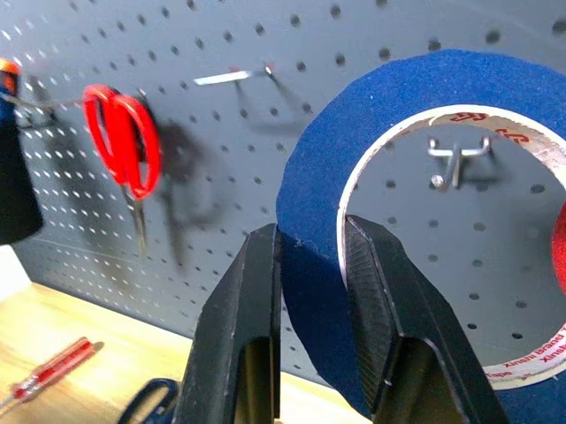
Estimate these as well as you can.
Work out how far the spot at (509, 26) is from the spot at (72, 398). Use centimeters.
49.7

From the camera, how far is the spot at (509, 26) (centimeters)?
16.4

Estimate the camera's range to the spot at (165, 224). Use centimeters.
34.7

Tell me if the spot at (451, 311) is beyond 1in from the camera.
yes

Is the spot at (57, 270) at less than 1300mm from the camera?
yes

